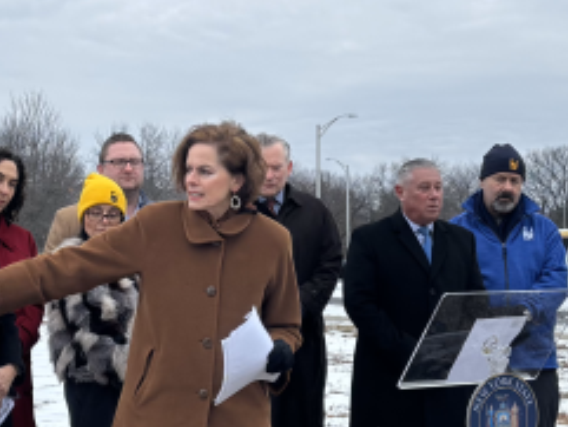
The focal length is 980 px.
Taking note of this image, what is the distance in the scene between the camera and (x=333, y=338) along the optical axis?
57.4 ft

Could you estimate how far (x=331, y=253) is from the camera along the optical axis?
16.3 feet

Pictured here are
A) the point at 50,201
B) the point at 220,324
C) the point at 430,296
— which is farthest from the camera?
the point at 50,201

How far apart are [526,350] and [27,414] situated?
2.08 m

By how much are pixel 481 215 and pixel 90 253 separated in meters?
2.70

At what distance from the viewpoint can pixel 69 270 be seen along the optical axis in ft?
9.71

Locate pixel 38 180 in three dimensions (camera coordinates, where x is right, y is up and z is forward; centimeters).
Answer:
(-1121, 150, 4374)

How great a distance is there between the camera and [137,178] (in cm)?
451

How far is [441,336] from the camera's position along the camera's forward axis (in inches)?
144

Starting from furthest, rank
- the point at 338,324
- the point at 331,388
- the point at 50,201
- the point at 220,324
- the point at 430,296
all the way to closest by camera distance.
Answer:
the point at 50,201 > the point at 338,324 > the point at 331,388 > the point at 430,296 > the point at 220,324

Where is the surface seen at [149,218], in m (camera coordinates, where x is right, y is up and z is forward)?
(-0.43, -0.02, 3.05)

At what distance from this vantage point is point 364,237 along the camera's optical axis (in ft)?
15.4

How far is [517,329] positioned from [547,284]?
1.32 metres

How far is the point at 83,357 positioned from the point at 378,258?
148 cm

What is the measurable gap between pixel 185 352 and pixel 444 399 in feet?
6.14

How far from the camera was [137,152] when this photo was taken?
4.45 m

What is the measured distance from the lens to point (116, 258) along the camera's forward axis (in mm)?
3011

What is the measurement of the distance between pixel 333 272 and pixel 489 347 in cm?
123

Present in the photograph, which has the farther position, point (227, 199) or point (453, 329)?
point (453, 329)

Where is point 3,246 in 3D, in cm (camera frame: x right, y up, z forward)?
(-115, -14, 392)

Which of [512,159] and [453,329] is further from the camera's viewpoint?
[512,159]

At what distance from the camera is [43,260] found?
2927mm

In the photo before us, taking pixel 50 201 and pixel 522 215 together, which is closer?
pixel 522 215
